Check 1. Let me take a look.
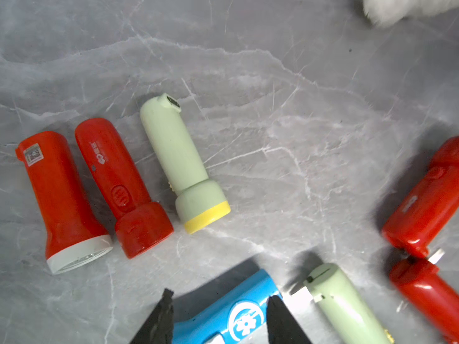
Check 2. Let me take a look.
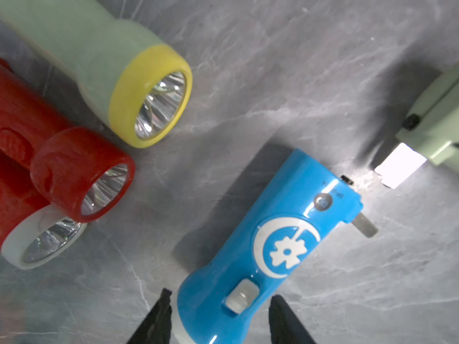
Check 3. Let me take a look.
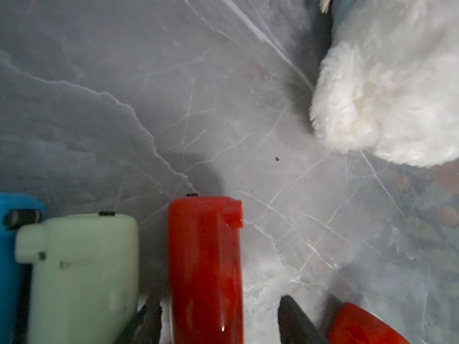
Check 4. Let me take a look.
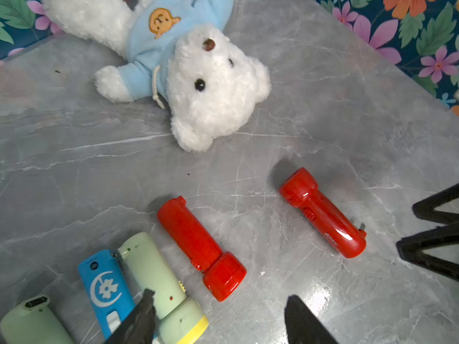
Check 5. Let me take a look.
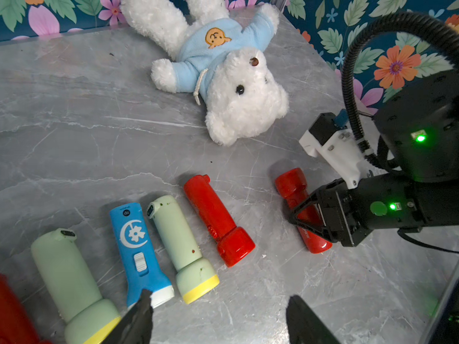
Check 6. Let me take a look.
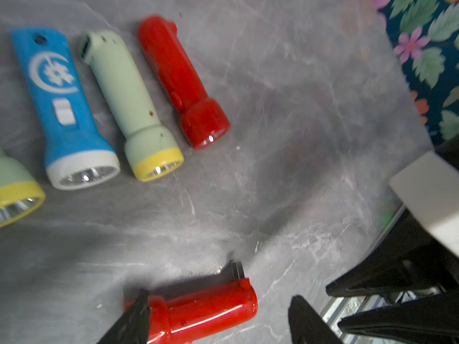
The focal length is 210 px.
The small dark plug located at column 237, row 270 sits fourteen centimetres from the gripper's fingertips.
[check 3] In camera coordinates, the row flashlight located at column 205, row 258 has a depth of nine centimetres.
